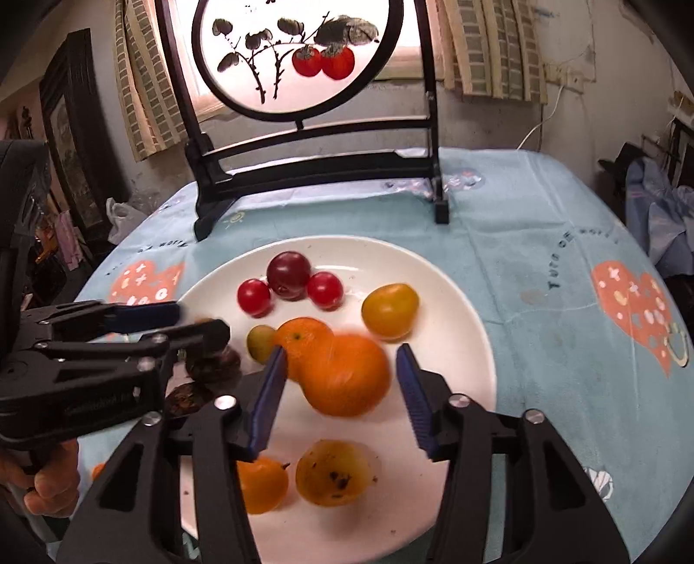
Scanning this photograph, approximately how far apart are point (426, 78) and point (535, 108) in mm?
781

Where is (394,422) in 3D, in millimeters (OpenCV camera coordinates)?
(31, 85, 145)

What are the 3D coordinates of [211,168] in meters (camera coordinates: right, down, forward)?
(-0.212, -0.186, 0.364)

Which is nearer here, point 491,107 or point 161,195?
point 491,107

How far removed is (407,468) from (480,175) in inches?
16.05

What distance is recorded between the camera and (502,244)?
23.7cm

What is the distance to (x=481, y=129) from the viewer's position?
73.9cm

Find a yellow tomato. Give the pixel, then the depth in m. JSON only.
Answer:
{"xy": [389, 310], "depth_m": 0.171}

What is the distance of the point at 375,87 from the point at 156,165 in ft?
3.61

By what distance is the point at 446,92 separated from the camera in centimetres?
67.7

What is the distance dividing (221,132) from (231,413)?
1158mm

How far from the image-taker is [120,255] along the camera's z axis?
0.36m

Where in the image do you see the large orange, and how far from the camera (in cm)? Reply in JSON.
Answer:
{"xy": [347, 374], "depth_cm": 9.6}

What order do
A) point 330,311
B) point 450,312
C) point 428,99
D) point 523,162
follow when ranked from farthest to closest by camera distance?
point 523,162, point 428,99, point 330,311, point 450,312

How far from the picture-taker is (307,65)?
237 millimetres

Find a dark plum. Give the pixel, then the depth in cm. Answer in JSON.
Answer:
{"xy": [289, 274], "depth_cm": 21.1}

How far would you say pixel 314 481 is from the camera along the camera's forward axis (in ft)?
0.33

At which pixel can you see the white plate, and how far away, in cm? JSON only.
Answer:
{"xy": [459, 303], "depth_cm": 16.8}

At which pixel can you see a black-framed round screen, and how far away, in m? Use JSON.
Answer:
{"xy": [298, 83], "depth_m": 0.258}

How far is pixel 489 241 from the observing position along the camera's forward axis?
0.24 meters

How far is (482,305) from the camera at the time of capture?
19.3 centimetres

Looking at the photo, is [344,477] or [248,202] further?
[248,202]

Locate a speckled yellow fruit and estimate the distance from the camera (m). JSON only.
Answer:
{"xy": [333, 472], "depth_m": 0.100}
